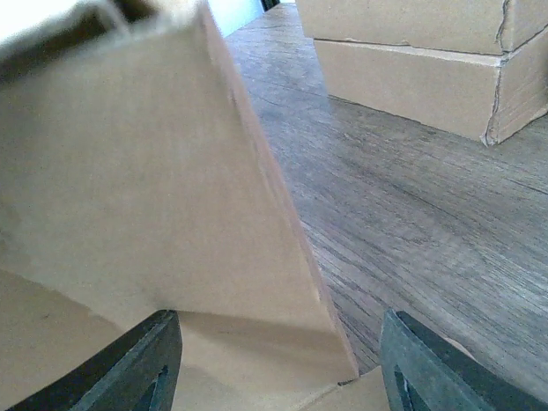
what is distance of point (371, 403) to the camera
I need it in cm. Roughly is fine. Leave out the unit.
16
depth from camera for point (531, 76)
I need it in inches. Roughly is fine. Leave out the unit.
9
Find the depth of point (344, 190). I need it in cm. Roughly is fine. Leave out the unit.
26
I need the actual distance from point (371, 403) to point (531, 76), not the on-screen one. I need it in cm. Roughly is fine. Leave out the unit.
22
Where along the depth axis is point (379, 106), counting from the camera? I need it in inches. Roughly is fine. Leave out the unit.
12
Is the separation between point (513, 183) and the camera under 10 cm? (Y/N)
N
